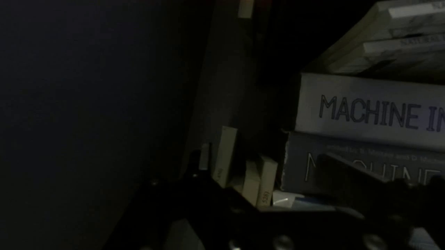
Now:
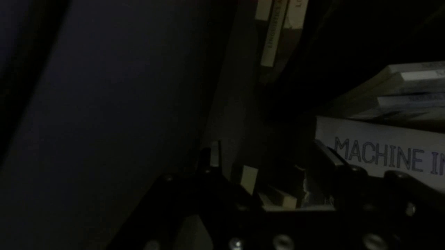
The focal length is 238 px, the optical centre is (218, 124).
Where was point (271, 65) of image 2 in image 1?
[249, 17]
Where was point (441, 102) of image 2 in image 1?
[440, 45]
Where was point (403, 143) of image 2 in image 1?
[397, 98]
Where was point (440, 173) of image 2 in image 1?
[437, 130]
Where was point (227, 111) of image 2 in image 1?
[218, 78]
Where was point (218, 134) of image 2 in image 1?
[209, 103]
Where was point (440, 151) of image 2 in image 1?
[439, 105]
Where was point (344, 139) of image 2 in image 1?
[331, 97]
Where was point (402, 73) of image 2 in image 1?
[391, 10]
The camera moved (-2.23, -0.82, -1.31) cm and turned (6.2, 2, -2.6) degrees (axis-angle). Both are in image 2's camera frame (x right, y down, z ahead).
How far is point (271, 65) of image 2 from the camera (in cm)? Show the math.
Match in image 1: (249, 17)
Lens distortion: small
Without the rotation = (249, 17) rotated by (-6.2, -2, 2.6) degrees = (244, 48)
Disparity in x = 244 - 271 = -27 px
Pixels from centre = 244 - 218 = 26 px
Depth = (focal length * move right - pixels from centre * move ahead) / disparity = (238 * (-2.23) - 26 * (-1.31)) / (-27) = (-530.74 - (-34.06)) / (-27) = -496.68 / (-27) = 18.4 cm
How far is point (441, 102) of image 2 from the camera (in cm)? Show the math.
Match in image 1: (440, 45)
Lens distortion: small
Without the rotation = (440, 45) rotated by (-6.2, -2, 2.6) degrees = (422, 84)
Disparity in x = 422 - 441 = -19 px
Pixels from centre = 422 - 218 = 204 px
Depth = (focal length * move right - pixels from centre * move ahead) / disparity = (238 * (-2.23) - 204 * (-1.31)) / (-19) = (-530.74 - (-267.24)) / (-19) = -263.5 / (-19) = 13.9 cm
